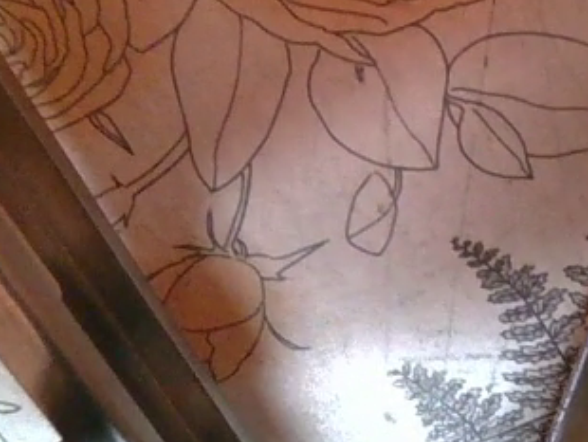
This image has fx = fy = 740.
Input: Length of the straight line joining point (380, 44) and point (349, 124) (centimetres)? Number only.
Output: 0.9
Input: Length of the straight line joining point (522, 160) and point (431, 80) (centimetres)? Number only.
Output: 1.4
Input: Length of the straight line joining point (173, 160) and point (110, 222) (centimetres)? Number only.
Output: 1.1
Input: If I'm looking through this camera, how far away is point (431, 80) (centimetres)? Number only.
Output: 7.9
